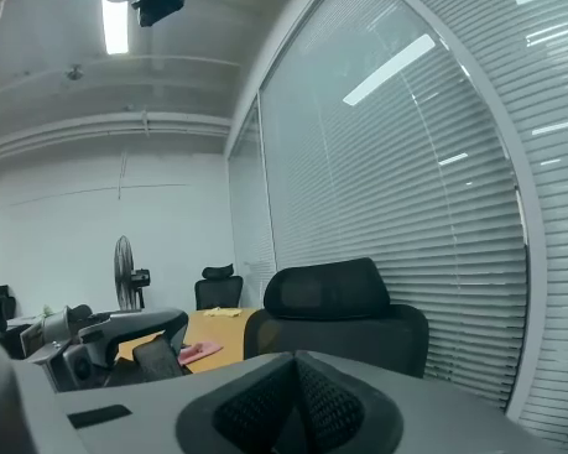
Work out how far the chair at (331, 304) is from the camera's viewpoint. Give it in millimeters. 452 millimeters
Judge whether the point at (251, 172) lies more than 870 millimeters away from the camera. yes
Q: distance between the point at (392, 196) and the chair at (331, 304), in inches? 13.7 inches
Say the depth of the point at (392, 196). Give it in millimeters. 474 millimeters
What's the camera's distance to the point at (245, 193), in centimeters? 166.9 centimeters
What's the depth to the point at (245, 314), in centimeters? 101.3 centimeters
